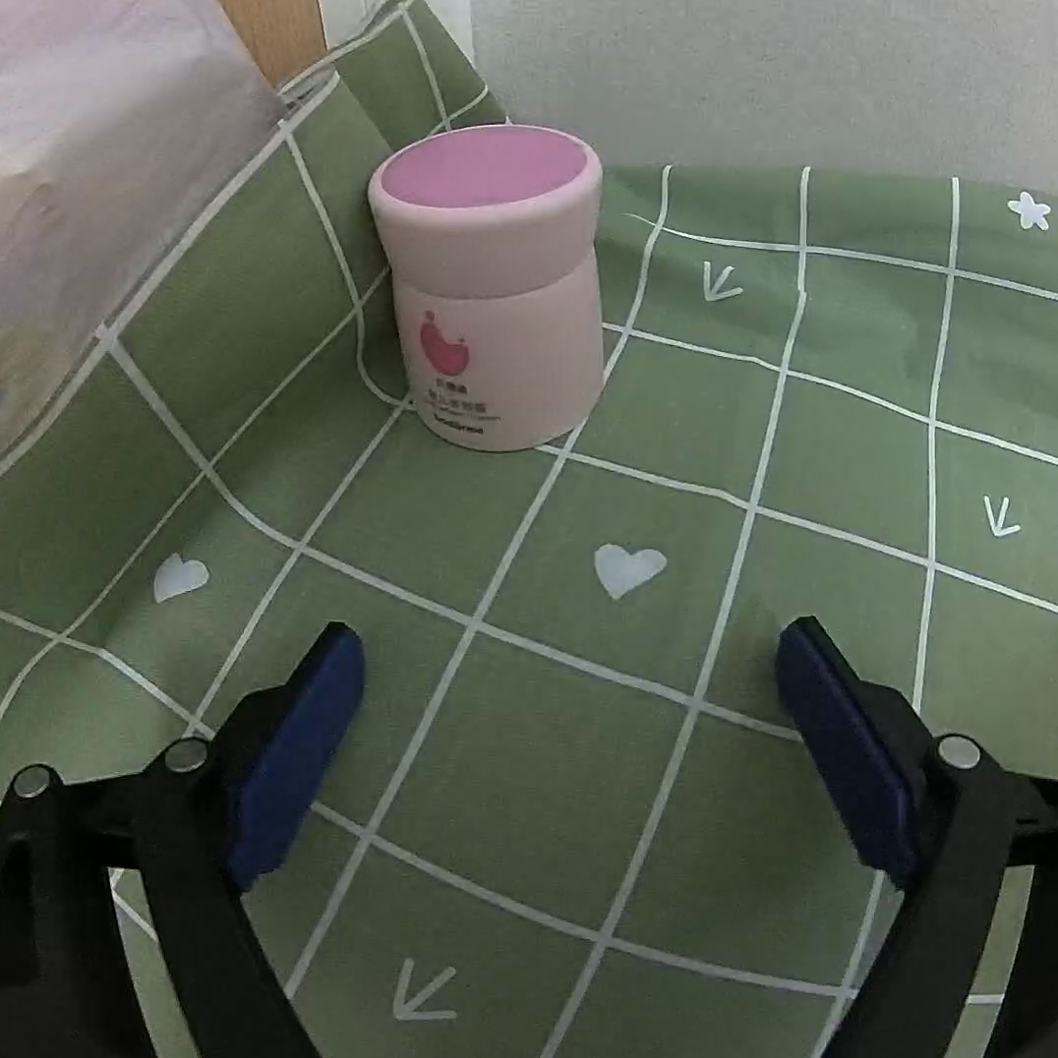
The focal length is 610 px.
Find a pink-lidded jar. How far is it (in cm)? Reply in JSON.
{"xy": [484, 211], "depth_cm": 11.8}
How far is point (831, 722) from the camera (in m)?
0.09
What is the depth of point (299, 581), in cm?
13.7
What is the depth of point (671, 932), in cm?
9.1
